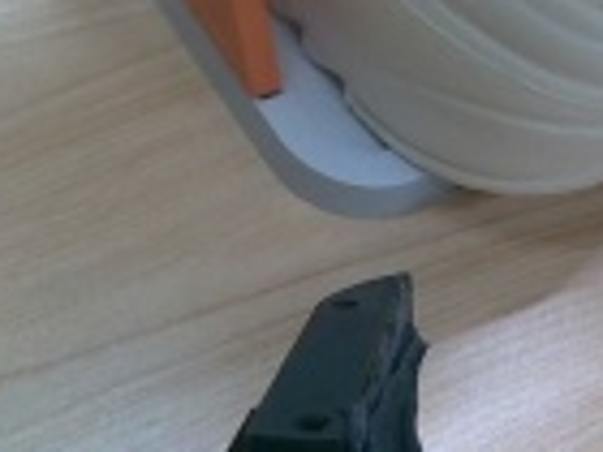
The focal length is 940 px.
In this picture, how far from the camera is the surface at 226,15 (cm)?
20.2 centimetres
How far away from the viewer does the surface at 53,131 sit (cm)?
21.1 centimetres
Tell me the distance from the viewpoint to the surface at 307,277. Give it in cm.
20.0 centimetres
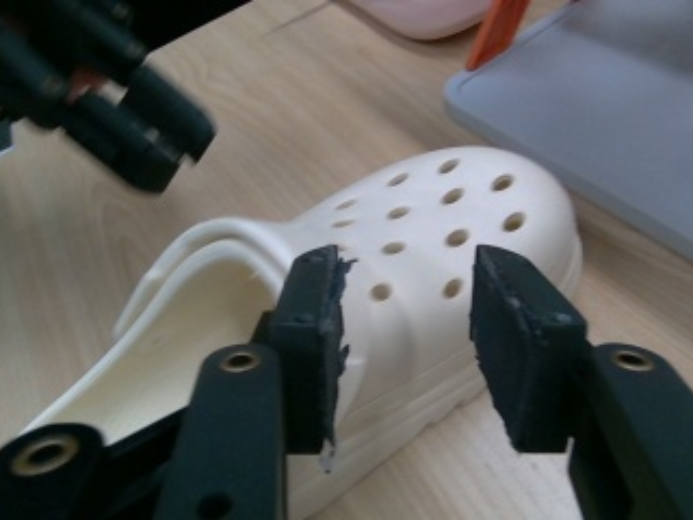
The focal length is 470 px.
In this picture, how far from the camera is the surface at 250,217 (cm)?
29.2 centimetres
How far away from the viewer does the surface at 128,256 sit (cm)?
29.5 centimetres
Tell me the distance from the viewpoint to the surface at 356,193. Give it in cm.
19.9 centimetres
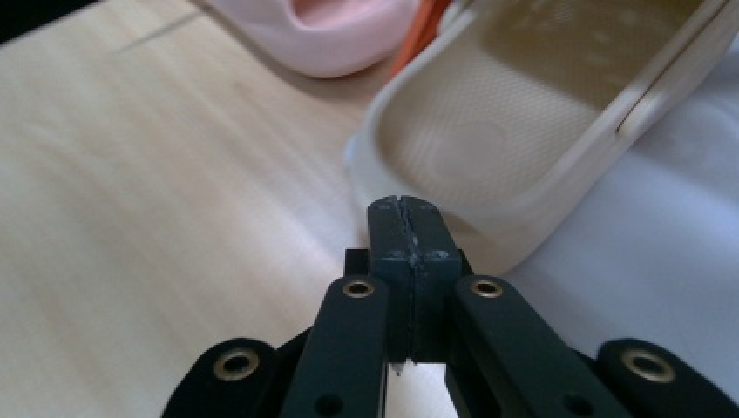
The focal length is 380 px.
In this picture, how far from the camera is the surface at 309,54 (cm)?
22.3 centimetres
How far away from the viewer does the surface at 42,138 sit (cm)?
22.5 centimetres
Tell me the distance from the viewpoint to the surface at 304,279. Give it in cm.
17.4 centimetres
